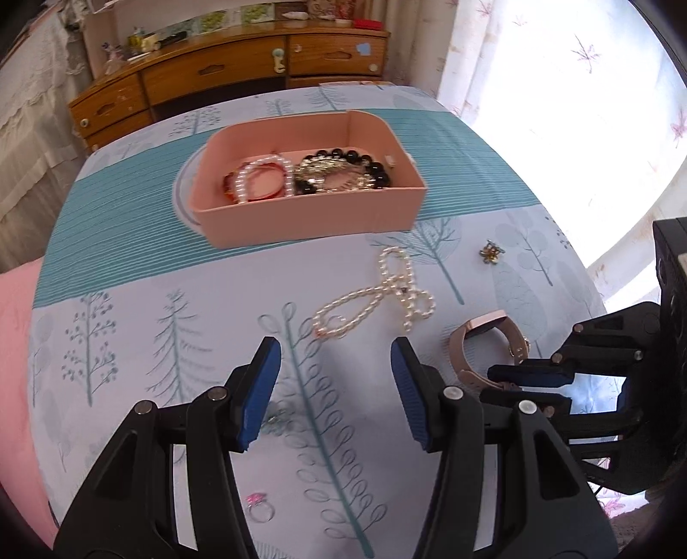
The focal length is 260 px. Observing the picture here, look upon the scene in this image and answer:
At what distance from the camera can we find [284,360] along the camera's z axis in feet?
0.520

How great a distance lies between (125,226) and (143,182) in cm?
6.9

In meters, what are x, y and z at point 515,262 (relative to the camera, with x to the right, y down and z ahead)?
(0.170, -0.008, 0.210)

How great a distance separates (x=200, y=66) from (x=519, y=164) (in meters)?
0.902

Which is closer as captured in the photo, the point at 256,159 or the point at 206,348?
the point at 206,348

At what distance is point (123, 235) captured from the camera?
202 mm

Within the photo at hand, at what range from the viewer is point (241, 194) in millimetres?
212

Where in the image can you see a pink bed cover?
(13, 344)

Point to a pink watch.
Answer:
[468, 344]

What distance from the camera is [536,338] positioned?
171mm

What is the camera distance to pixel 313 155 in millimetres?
241

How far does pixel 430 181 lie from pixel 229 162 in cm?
21.0

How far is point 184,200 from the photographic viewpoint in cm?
22.6

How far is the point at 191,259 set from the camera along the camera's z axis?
0.630 ft

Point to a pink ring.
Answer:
[259, 508]

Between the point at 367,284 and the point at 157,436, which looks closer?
the point at 157,436

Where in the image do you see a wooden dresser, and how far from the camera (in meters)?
[223, 78], 0.618 meters

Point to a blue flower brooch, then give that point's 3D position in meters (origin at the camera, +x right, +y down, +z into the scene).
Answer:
(277, 419), at (-0.036, 0.090, 0.139)

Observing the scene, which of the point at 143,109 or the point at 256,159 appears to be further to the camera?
the point at 143,109

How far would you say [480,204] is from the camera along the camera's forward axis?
0.246m

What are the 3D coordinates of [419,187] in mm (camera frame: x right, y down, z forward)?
(62, -63, 185)

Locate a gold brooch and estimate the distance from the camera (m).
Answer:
[490,252], 0.205 m

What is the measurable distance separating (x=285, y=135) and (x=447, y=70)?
58.3 centimetres
